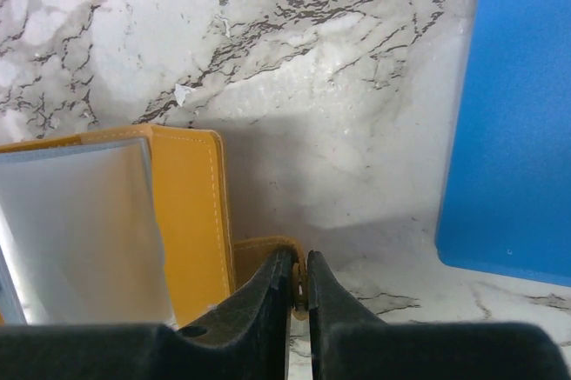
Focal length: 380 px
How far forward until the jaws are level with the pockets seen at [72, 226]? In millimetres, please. Around 9 millimeters to go.
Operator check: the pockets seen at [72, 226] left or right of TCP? Easy: left.
